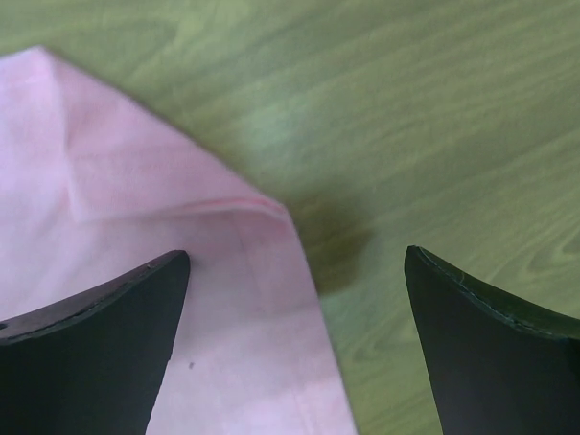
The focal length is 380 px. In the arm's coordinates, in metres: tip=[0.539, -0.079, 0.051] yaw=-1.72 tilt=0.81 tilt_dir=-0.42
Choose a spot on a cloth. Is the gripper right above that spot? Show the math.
Cloth: pixel (107, 190)
Going straight down, the gripper lands at: (286, 248)
Gap right in the picture ~ -0.070 m
Gap up in the picture ~ 0.027 m
Picture right, in the arm's axes = (cos(yaw), sin(yaw)) = (cos(-1.72), sin(-1.72)) = (-0.149, -0.989)
Picture up, in the arm's axes = (-sin(yaw), cos(yaw)) = (0.989, -0.149)
Move = gap right * picture right + gap up * picture up = -0.070 * (-0.149, -0.989) + 0.027 * (0.989, -0.149) = (0.037, 0.065) m
Target = tip + move = (0.539, -0.079) + (0.037, 0.065) = (0.576, -0.014) m
Distance to move = sqrt(0.037**2 + 0.065**2) = 0.075 m
Lined up (within 0.02 m)? 0.075 >= 0.02, so no
